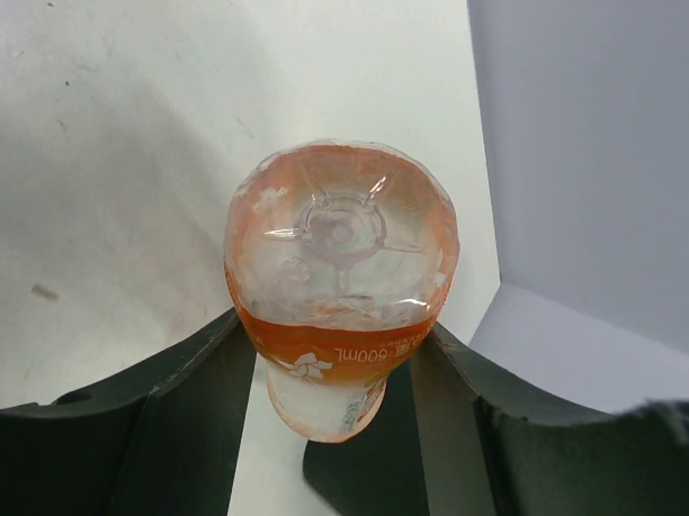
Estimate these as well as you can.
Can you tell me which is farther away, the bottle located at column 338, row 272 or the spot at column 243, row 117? The spot at column 243, row 117.
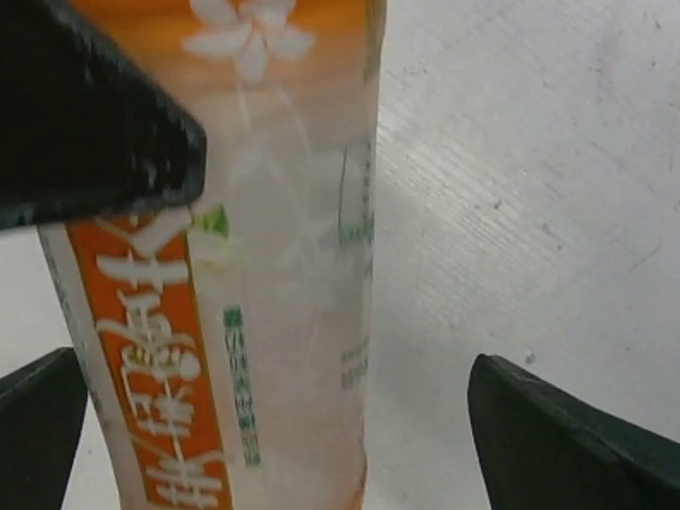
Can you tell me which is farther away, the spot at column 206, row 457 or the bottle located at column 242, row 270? The spot at column 206, row 457.
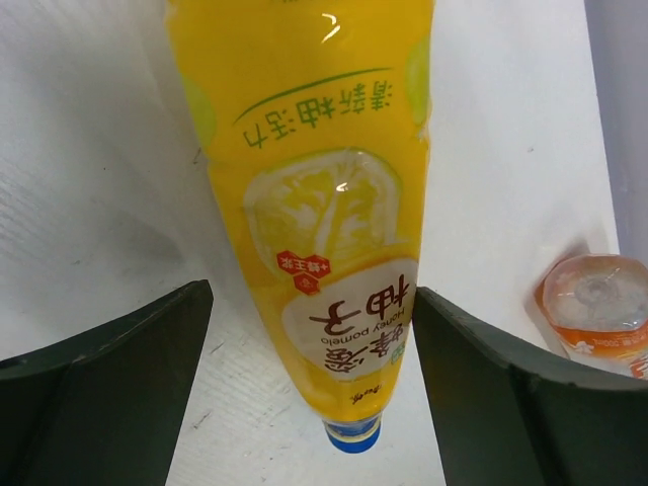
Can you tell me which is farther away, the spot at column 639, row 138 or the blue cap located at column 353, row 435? The spot at column 639, row 138.
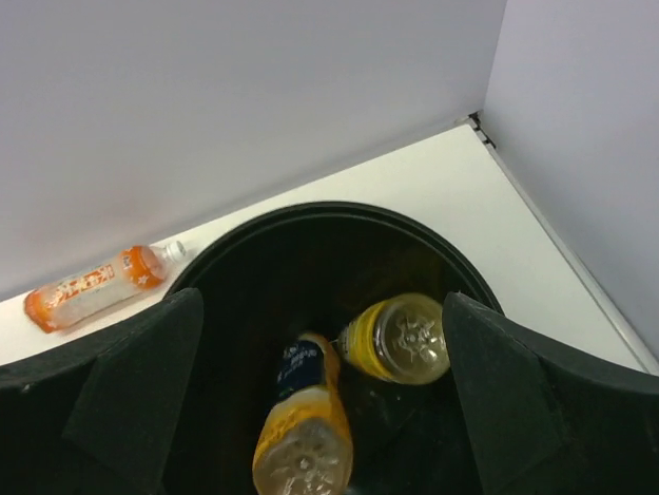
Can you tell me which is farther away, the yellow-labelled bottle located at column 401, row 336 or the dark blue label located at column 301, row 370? The dark blue label.
